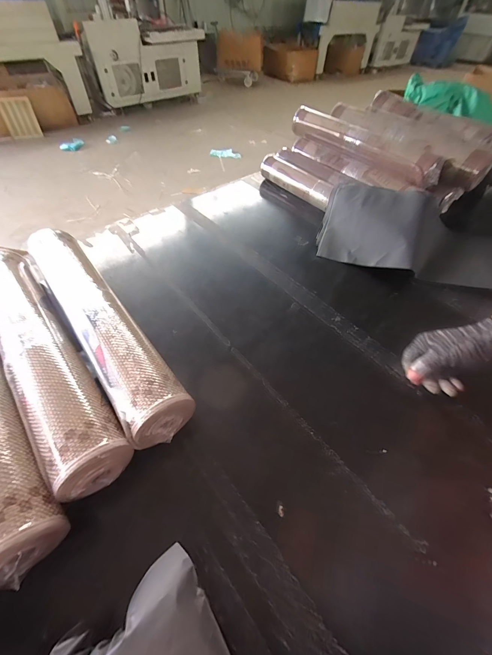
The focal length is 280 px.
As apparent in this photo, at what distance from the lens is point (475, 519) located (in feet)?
1.19

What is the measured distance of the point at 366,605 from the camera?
0.31 m

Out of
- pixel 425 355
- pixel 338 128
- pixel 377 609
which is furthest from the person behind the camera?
pixel 338 128

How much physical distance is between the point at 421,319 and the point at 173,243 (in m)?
0.60

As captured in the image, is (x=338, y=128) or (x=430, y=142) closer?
(x=430, y=142)

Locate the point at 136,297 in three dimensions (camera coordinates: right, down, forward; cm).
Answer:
(-23.1, -6.3, 58.2)

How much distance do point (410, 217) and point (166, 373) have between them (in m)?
0.70

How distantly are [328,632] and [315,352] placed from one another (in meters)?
0.36

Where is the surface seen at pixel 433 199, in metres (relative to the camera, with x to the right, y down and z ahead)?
(0.493, -0.336, 0.725)

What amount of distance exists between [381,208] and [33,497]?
2.878 feet

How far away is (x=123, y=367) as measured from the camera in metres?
0.39

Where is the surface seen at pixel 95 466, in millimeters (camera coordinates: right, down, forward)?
(-176, 163, 324)

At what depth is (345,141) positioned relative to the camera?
88.1 cm

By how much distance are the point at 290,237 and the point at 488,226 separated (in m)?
0.64

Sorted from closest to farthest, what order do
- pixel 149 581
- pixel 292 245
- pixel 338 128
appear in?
pixel 149 581, pixel 292 245, pixel 338 128

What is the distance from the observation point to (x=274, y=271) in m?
0.66

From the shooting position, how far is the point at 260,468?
396 millimetres

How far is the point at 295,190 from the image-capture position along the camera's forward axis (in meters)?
0.88

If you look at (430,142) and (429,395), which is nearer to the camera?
(429,395)

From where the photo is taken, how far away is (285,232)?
0.76m

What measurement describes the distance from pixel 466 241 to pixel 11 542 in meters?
1.08

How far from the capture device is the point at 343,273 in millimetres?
670
